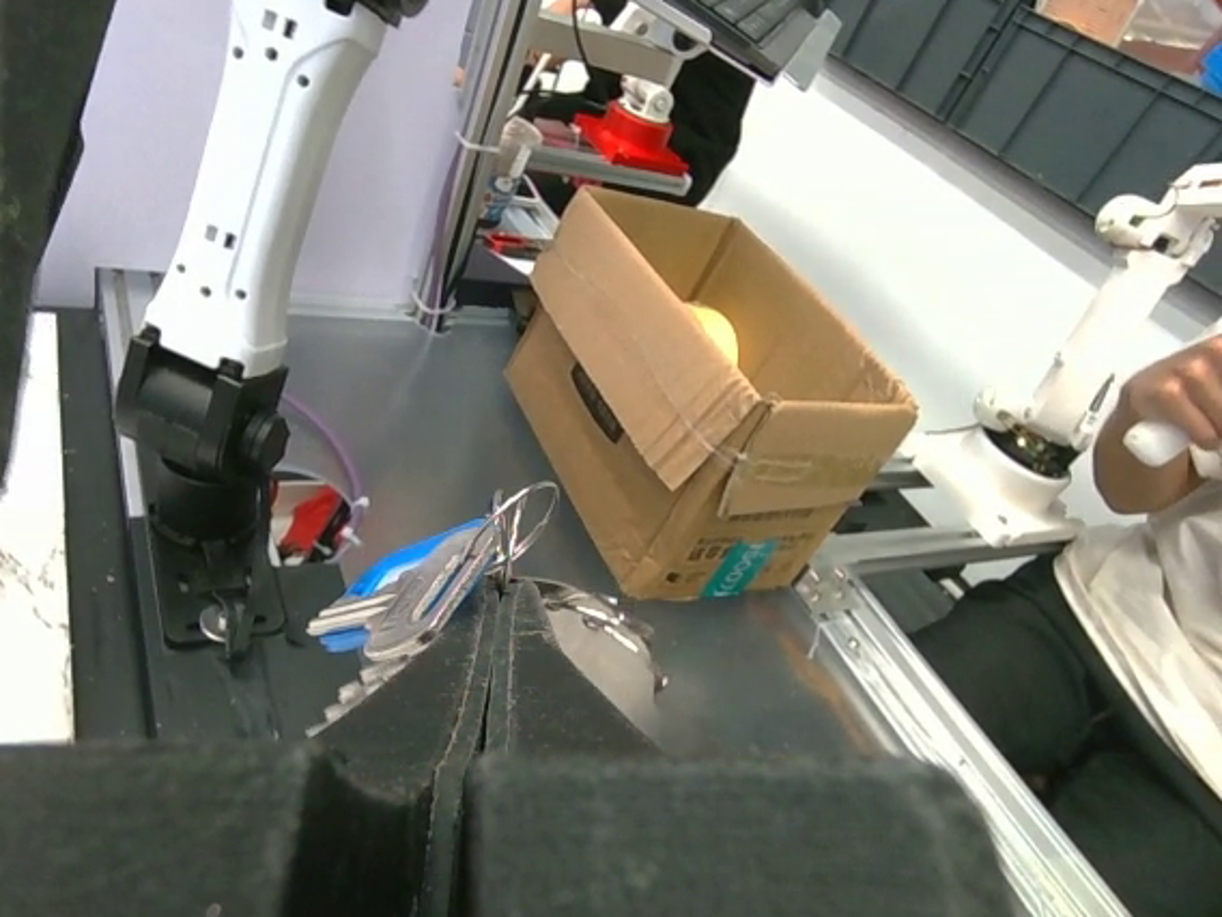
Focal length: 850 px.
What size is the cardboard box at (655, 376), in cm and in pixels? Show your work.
Actual size ≈ 32.1 cm
Endpoints: (540, 261), (820, 541)
Size in pixels = √((820 - 540)² + (541 - 261)²) = 396 px
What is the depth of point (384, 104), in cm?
70.9
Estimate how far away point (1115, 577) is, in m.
0.875
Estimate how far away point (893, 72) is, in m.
2.345
